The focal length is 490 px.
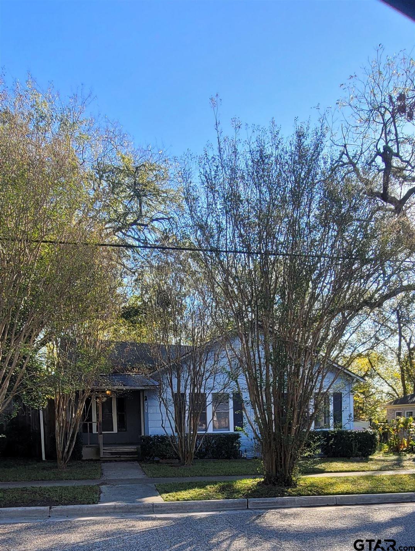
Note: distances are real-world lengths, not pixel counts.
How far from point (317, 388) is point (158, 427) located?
8219 millimetres

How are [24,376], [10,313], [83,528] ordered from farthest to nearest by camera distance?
[24,376]
[10,313]
[83,528]

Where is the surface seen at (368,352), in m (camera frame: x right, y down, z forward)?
(3.53, 1.68, 10.81)

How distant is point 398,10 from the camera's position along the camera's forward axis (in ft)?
6.50

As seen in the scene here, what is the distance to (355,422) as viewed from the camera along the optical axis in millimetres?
22969

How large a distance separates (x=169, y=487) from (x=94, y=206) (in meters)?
6.68

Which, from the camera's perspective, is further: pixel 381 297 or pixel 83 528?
pixel 381 297

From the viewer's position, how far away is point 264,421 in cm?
1001

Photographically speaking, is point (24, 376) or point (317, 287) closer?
point (317, 287)

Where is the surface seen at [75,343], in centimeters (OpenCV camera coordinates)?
(-356, 183, 1329)

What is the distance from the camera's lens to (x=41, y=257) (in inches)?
396

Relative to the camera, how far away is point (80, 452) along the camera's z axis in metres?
16.3

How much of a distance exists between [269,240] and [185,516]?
5280mm

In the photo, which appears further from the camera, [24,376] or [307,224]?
[24,376]

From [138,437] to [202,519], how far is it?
12.3 metres

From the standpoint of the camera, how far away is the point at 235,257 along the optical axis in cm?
999

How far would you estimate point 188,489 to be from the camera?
1046 cm

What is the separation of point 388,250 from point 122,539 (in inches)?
273

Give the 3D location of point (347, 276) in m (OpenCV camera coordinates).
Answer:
(2.75, 0.03, 9.73)

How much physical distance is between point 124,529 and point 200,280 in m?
6.55

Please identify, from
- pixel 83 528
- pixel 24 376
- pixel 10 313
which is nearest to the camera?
pixel 83 528

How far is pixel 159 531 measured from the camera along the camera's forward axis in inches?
292

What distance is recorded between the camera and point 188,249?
11.1 m
